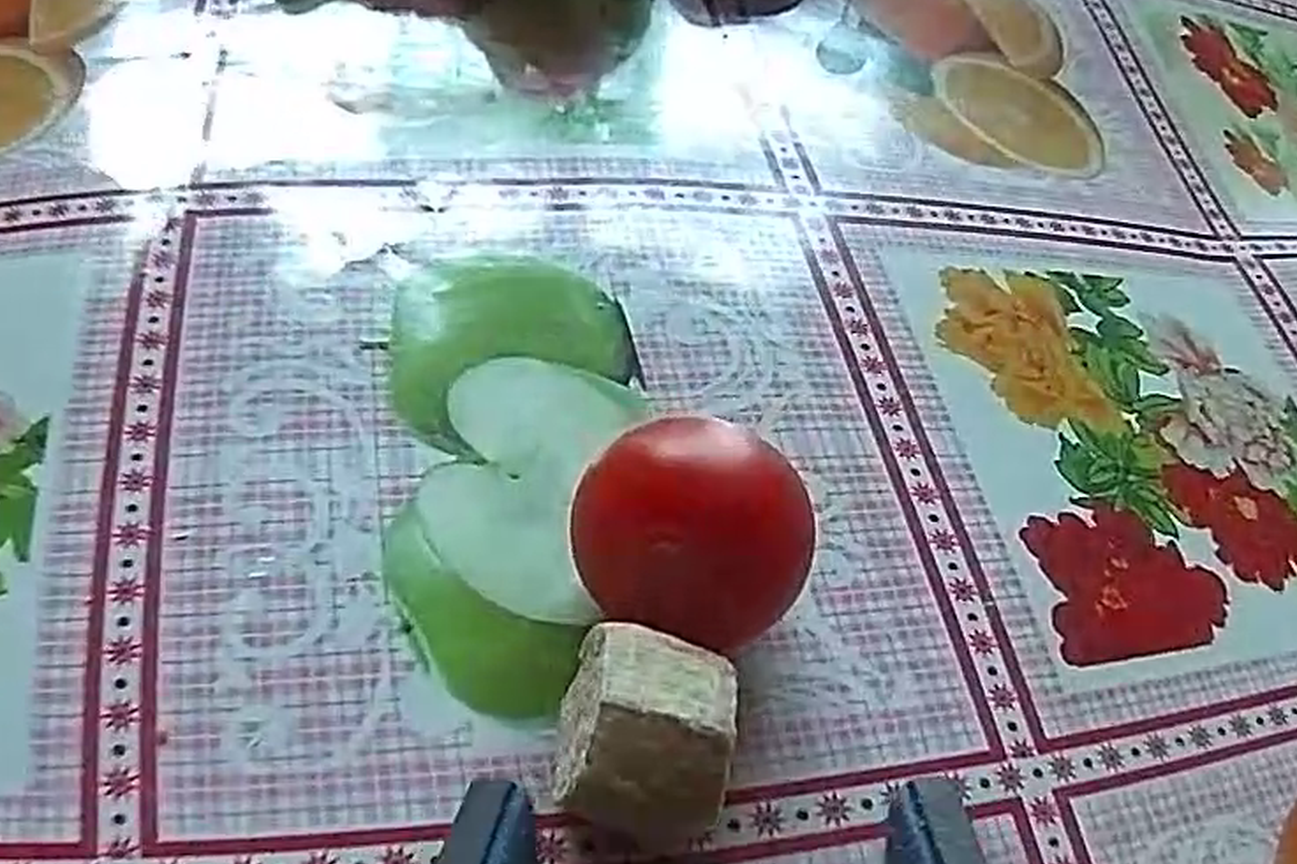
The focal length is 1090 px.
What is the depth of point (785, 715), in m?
0.147
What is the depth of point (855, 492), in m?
0.174
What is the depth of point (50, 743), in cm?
11.9
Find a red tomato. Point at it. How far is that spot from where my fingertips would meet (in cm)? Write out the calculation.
Where the fingertips would meet: at (705, 810), depth ≈ 13.1 cm
Red tomato: at (688, 528), depth ≈ 13.1 cm
Ahead = object depth - fingertip depth = 13.1 - 13.1 = 0.0 cm
Right of the fingertips ≈ -0.2 cm
Down from the fingertips ≈ -3.5 cm
Straight-line distance = √(ahead² + right² + down²) = √(0.0² + (-0.2)² + (-3.5)²) = 3.5 cm
